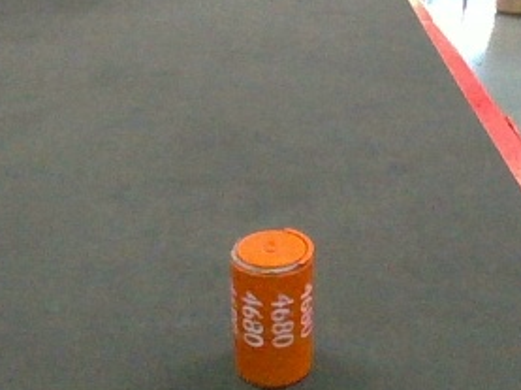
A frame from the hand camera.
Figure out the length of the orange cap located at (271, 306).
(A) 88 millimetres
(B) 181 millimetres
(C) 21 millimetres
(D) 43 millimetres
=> A
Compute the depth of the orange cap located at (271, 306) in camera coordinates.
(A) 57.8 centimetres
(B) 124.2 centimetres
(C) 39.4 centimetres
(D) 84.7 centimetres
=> C
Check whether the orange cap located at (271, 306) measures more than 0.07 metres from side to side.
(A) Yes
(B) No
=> B
